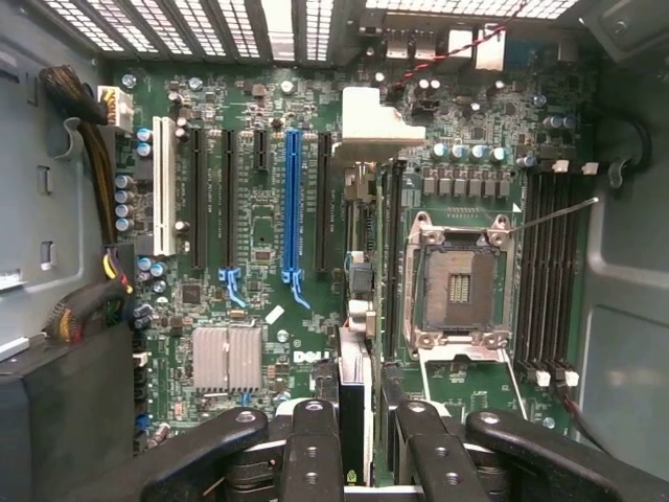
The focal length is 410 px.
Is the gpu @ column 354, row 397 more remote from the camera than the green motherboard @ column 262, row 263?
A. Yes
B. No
B
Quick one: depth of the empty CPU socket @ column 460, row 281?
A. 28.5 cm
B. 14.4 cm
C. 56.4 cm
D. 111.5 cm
A
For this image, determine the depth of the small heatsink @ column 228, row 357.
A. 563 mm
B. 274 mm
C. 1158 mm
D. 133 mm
B
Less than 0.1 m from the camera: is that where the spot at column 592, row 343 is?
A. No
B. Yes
A
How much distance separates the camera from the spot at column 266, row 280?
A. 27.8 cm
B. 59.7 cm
A
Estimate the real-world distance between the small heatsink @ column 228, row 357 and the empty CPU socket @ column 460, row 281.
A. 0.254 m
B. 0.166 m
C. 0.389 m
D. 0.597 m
B
